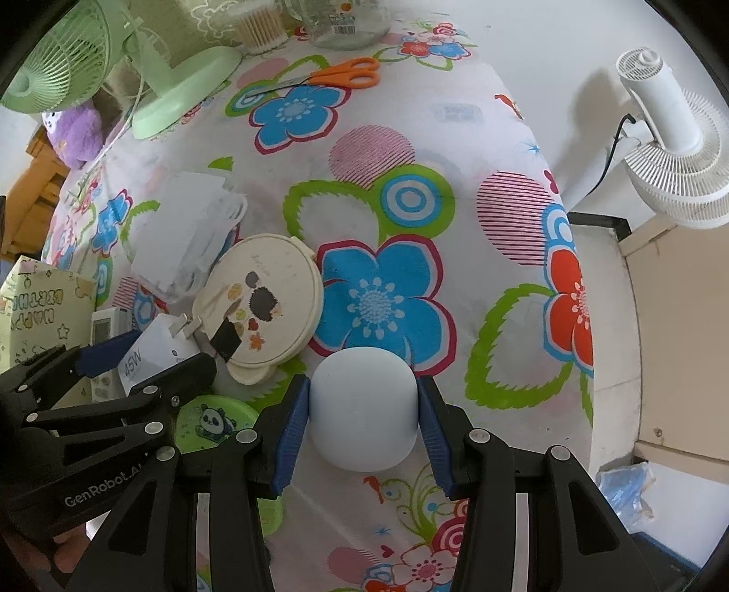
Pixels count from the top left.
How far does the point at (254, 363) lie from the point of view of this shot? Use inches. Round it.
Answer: About 5 in
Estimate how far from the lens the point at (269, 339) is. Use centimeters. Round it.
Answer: About 14 cm
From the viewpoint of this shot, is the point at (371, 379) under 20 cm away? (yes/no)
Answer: Yes
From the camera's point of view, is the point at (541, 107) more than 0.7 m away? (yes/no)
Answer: No
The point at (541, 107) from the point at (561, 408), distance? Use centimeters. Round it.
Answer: About 56 cm
